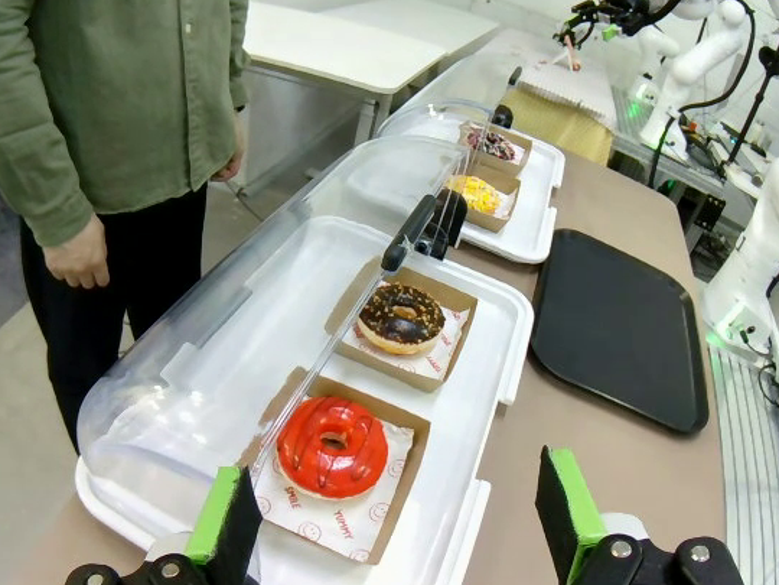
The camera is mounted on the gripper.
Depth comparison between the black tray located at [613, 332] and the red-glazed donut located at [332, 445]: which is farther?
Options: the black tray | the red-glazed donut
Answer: the black tray
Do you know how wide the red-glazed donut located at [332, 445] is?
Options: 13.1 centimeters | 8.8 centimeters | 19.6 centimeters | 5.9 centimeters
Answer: 8.8 centimeters
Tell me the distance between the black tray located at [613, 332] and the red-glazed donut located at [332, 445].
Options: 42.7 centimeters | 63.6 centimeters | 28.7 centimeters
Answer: 42.7 centimeters
